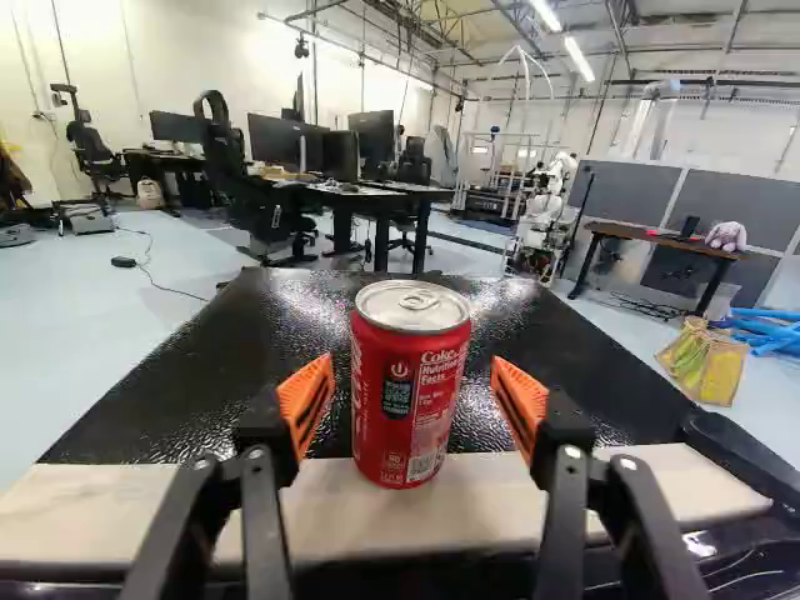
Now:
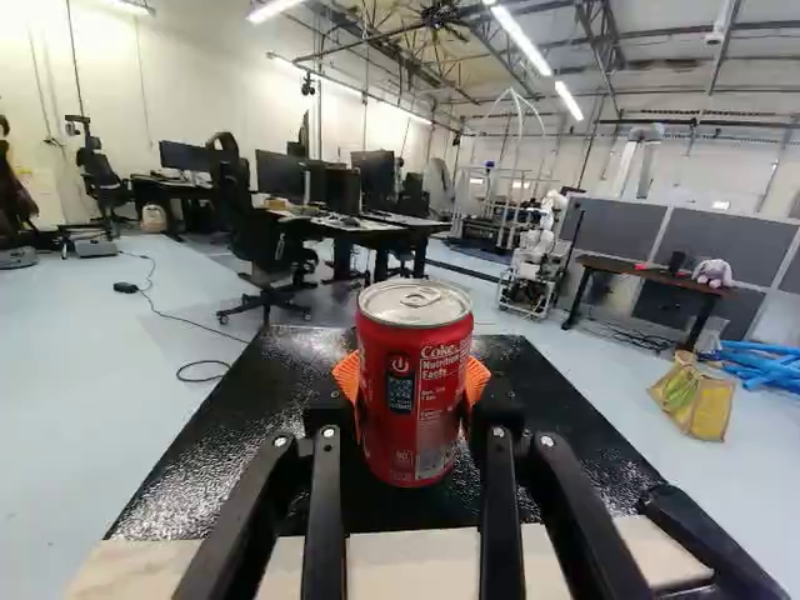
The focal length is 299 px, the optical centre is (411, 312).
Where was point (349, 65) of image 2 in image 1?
[344, 24]
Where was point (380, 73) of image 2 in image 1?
[378, 32]
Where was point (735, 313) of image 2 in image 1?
[748, 279]
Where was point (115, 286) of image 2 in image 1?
[113, 261]
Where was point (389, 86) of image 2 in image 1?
[387, 47]
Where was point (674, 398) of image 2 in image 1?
[682, 363]
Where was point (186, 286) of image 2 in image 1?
[185, 260]
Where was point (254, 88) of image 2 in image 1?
[245, 51]
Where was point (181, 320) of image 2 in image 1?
[180, 293]
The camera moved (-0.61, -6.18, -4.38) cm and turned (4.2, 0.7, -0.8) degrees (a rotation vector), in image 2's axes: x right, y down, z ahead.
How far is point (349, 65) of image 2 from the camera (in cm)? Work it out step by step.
Match in image 1: (344, 24)
Lens distortion: small
Corrected for the turn = (344, 24) rotated by (-4.2, -0.7, 0.8) degrees = (348, 62)
Parallax in y = 62 - 65 = -3 px, too small to triangulate
Depth ~ 578.1 cm
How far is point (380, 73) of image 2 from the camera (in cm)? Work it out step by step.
Match in image 1: (378, 32)
Lens distortion: small
Corrected for the turn = (378, 32) rotated by (-4.2, -0.7, 0.8) degrees = (380, 70)
Parallax in y = 70 - 73 = -3 px, too small to triangulate
Depth ~ 618.8 cm
